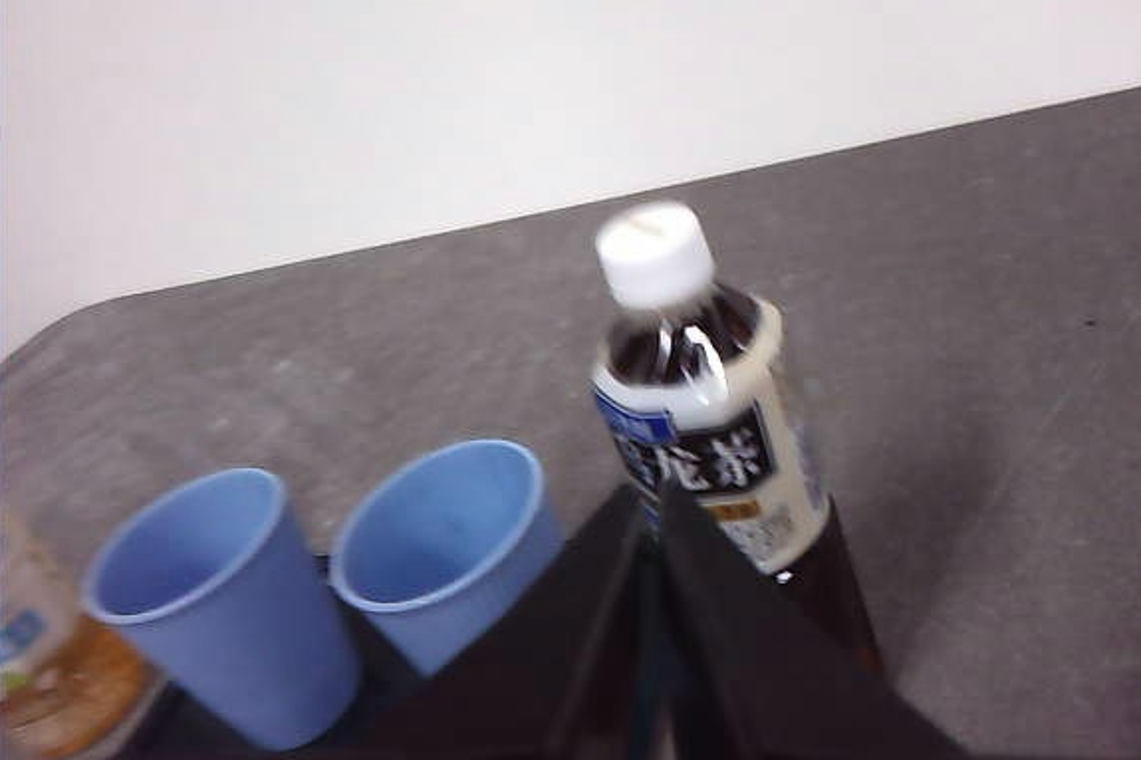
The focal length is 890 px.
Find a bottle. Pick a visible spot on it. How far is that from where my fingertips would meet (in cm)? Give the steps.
Where the fingertips would meet: at (651, 511), depth ≈ 12.3 cm
Bottle: at (693, 389), depth ≈ 24.9 cm
Forward = object depth - fingertip depth = 24.9 - 12.3 = 12.6 cm
Right of the fingertips ≈ 1.3 cm
Down from the fingertips ≈ -0.4 cm
Distance = sqrt(forward^2 + right^2 + down^2) = sqrt(12.6^2 + 1.3^2 + (-0.4)^2) = 12.7 cm
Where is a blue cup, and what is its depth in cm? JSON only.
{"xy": [207, 602], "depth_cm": 34.5}
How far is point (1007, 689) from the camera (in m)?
0.33
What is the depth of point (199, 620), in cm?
34.6
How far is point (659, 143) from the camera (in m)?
0.78
